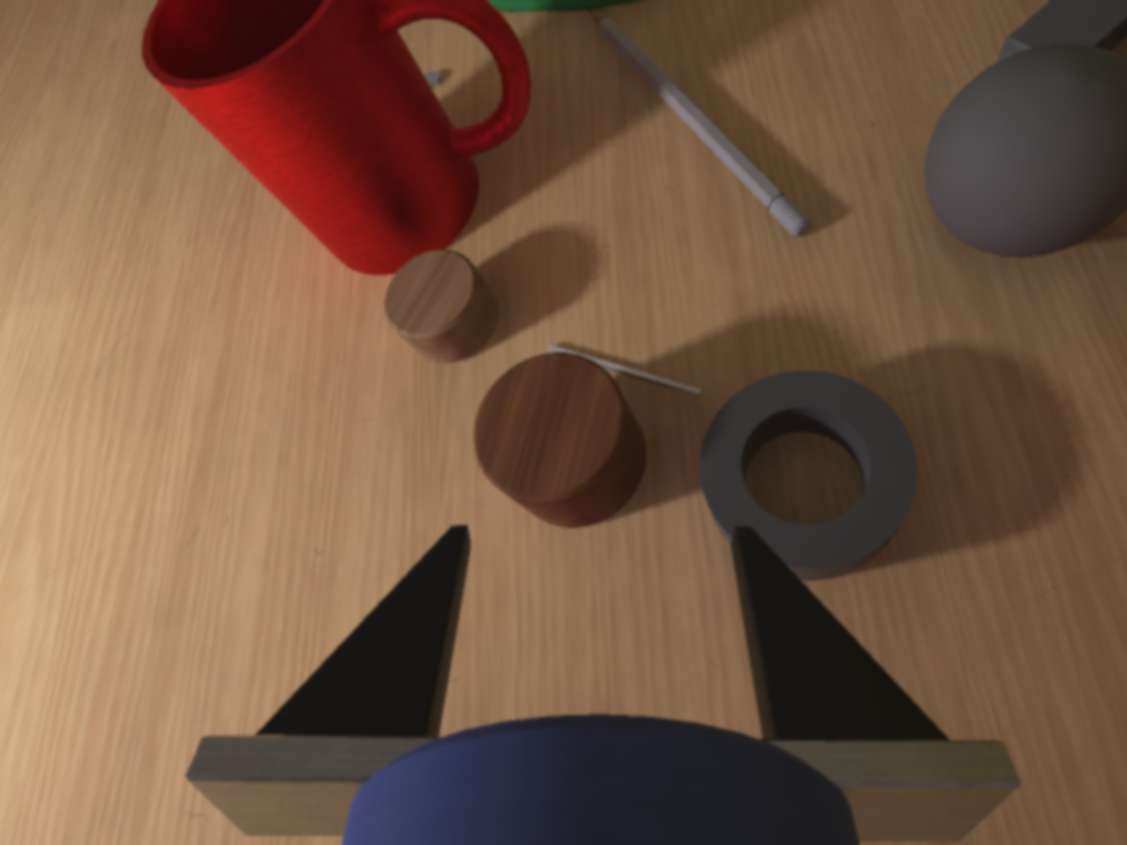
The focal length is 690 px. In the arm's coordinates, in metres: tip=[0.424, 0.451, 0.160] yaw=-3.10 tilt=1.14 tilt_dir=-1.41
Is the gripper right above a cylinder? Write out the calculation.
Cylinder: at (560, 440)
Spot straight below the gripper: (661, 588)
Error right in the picture ≈ -0.022 m
Error up in the picture ≈ 0.034 m
Picture right, in the arm's axes = (cos(yaw), sin(yaw)) = (cos(-3.10), sin(-3.10)) = (-0.999, -0.042)
Picture up, in the arm's axes = (-sin(yaw), cos(yaw)) = (0.042, -0.999)
Move = error right × picture right + error up × picture up = -0.022 × (-0.999, -0.042) + 0.034 × (0.042, -0.999) = (0.023, -0.033) m
New position = tip + move = (0.424, 0.451) + (0.023, -0.033) = (0.447, 0.418) m
Length of the move = √(0.023² + (-0.033)²) = 0.040 m
Lined up (within 0.02 m)? 0.040 ≥ 0.02, so no
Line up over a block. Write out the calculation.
Block: at (1080, 23)
Spot straight below the gripper: (661, 588)
Error right in the picture ≈ 0.138 m
Error up in the picture ≈ 0.166 m
Picture right, in the arm's axes = (cos(yaw), sin(yaw)) = (cos(-3.10), sin(-3.10)) = (-0.999, -0.042)
Picture up, in the arm's axes = (-sin(yaw), cos(yaw)) = (0.042, -0.999)
Move = error right × picture right + error up × picture up = 0.138 × (-0.999, -0.042) + 0.166 × (0.042, -0.999) = (-0.131, -0.172) m
New position = tip + move = (0.424, 0.451) + (-0.131, -0.172) = (0.293, 0.279) m
Length of the move = √((-0.131)² + (-0.172)²) = 0.216 m
Already lined up (within 0.02 m)? 0.216 ≥ 0.02, so no
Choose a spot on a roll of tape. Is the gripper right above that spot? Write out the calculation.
Roll of tape: at (832, 419)
Spot straight below the gripper: (661, 588)
Error right in the picture ≈ 0.050 m
Error up in the picture ≈ 0.041 m
Picture right, in the arm's axes = (cos(yaw), sin(yaw)) = (cos(-3.10), sin(-3.10)) = (-0.999, -0.042)
Picture up, in the arm's axes = (-sin(yaw), cos(yaw)) = (0.042, -0.999)
Move = error right × picture right + error up × picture up = 0.050 × (-0.999, -0.042) + 0.041 × (0.042, -0.999) = (-0.048, -0.043) m
New position = tip + move = (0.424, 0.451) + (-0.048, -0.043) = (0.376, 0.408) m
Length of the move = √((-0.048)² + (-0.043)²) = 0.064 m
Lined up (within 0.02 m)? 0.064 ≥ 0.02, so no
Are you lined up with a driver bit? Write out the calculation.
Driver bit: at (636, 374)
Spot straight below the gripper: (661, 588)
Error right in the picture ≈ -0.006 m
Error up in the picture ≈ 0.066 m
Picture right, in the arm's axes = (cos(yaw), sin(yaw)) = (cos(-3.10), sin(-3.10)) = (-0.999, -0.042)
Picture up, in the arm's axes = (-sin(yaw), cos(yaw)) = (0.042, -0.999)
Move = error right × picture right + error up × picture up = -0.006 × (-0.999, -0.042) + 0.066 × (0.042, -0.999) = (0.009, -0.066) m
New position = tip + move = (0.424, 0.451) + (0.009, -0.066) = (0.433, 0.385) m
Length of the move = √(0.009² + (-0.066)²) = 0.067 m
Lined up (within 0.02 m)? 0.067 ≥ 0.02, so no
